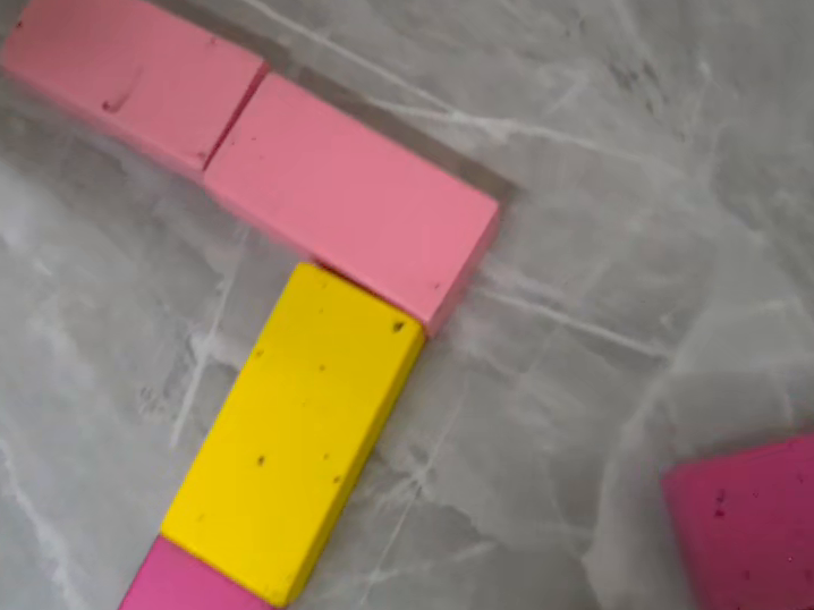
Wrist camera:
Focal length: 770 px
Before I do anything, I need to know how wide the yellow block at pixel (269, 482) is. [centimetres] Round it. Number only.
3

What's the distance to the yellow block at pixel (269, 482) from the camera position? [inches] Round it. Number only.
6

